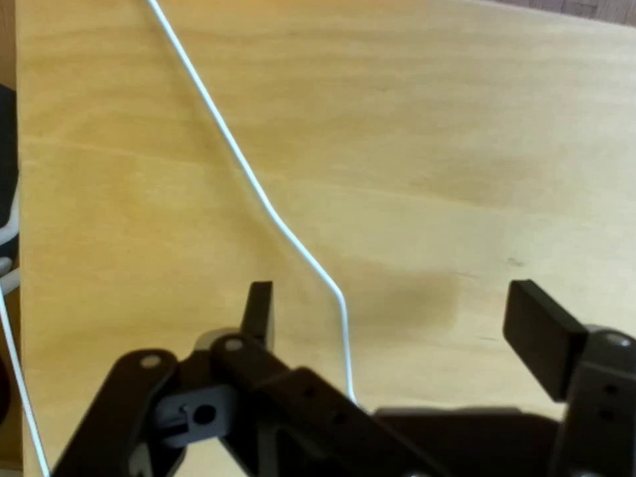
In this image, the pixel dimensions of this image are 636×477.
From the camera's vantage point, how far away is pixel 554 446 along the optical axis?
3.29 inches

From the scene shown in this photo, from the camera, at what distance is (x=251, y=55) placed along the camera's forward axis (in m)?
0.152

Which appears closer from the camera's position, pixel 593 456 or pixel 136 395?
pixel 593 456

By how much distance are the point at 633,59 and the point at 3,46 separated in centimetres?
96.1

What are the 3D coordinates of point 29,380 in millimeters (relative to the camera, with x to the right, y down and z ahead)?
(-110, 54, 181)

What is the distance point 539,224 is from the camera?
0.171m

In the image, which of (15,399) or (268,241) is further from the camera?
(15,399)

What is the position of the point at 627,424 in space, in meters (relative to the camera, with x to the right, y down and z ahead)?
(0.053, 0.032, 0.085)

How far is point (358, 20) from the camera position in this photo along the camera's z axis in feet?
0.495

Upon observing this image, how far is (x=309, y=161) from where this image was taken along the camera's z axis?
6.37 inches

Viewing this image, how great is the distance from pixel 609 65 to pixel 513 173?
0.043 m

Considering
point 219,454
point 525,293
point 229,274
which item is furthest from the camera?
point 219,454

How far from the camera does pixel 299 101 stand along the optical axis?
0.513 ft

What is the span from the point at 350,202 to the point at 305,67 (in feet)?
0.151

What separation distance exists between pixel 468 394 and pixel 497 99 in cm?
11.0

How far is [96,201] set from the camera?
0.162 m

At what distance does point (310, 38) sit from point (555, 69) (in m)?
0.079

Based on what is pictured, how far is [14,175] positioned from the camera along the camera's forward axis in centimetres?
88.0

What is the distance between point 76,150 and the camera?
157mm

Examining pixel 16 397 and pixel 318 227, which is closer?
pixel 318 227

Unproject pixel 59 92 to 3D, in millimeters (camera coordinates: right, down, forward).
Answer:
(-82, -46, 152)

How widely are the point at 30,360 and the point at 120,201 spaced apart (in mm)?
73

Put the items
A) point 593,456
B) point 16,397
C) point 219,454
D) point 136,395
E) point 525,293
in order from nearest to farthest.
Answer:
point 593,456, point 136,395, point 525,293, point 219,454, point 16,397
